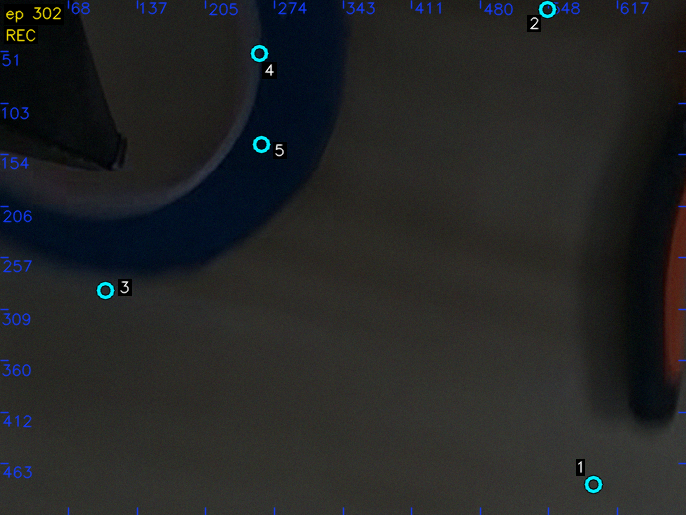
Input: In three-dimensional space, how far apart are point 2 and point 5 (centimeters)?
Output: 6.9 cm
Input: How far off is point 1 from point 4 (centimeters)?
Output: 13.9 cm
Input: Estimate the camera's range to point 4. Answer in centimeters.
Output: 17.8 cm
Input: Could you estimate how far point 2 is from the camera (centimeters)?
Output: 16.6 cm
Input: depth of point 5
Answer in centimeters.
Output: 18.5 cm
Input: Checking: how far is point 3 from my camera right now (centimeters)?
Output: 22.3 cm
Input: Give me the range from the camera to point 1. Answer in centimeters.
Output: 21.4 cm
